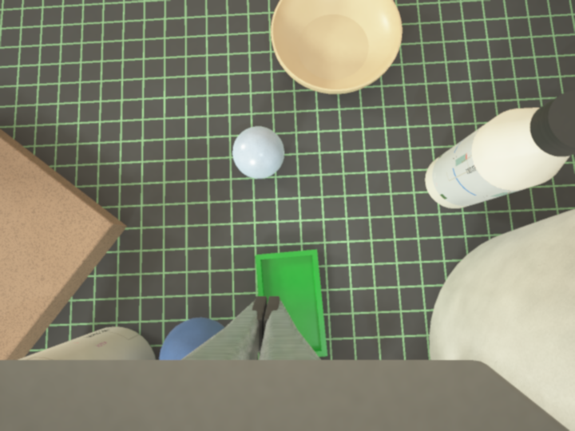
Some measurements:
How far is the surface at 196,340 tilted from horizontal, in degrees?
37°
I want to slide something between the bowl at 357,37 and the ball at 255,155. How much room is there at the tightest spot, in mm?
48mm
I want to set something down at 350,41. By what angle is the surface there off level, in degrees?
0°
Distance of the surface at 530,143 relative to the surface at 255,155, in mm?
175mm
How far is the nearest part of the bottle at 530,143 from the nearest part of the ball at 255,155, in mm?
125mm
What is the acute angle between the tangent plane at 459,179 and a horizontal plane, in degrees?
90°
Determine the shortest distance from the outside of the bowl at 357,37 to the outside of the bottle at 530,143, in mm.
83mm
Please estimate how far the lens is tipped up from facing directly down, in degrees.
7°
